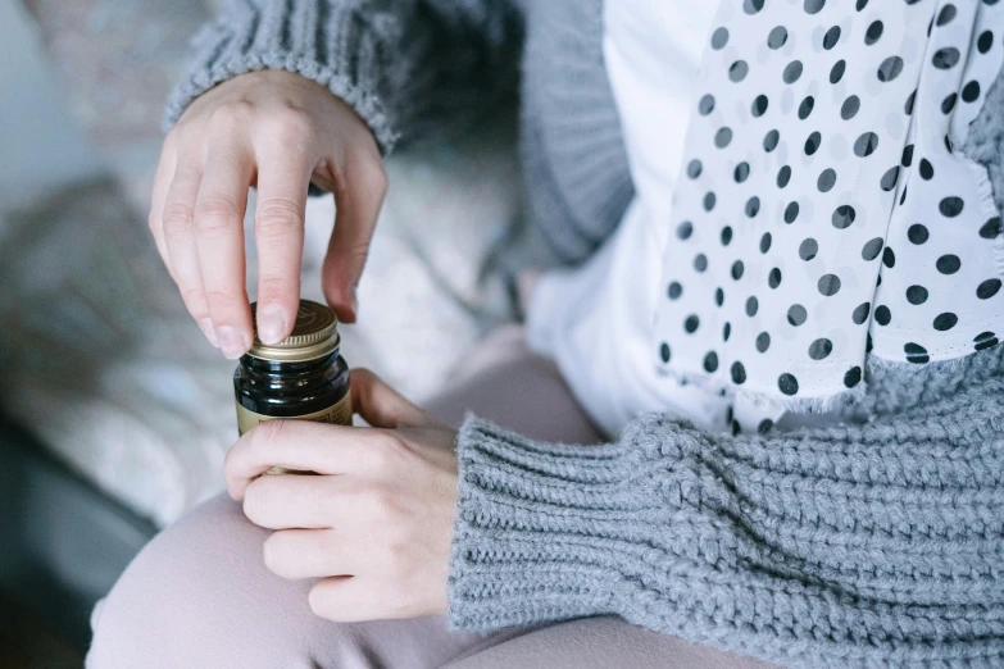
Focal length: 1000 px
Question: What's the z-distance of the gold jar lid from the camera?
A: 827 millimetres B: 420 millimetres
Answer: B

Question: Checking: how far is the gold jar lid seen at (301, 337) from the small glass jar seen at (295, 374)?
A: 20 millimetres B: 82 millimetres C: 41 millimetres D: 166 millimetres
Answer: A

Question: Which one's nearer, the spot at pixel (669, 349) or the spot at pixel (984, 189)?
A: the spot at pixel (669, 349) B: the spot at pixel (984, 189)
Answer: B

Question: What's the camera's distance to the small glass jar seen at (295, 374)?
A: 218 millimetres B: 431 millimetres C: 853 millimetres
Answer: B

